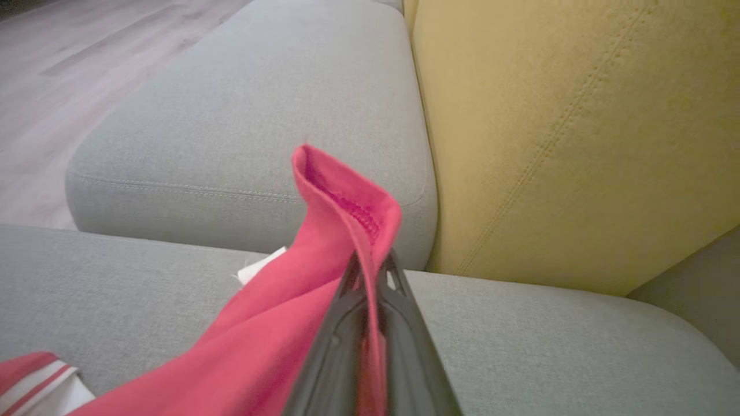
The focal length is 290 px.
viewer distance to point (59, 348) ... 19.4 cm
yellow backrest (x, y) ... (566, 127)
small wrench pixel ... not in the image
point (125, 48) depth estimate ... 138.8 cm
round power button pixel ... no round power button visible
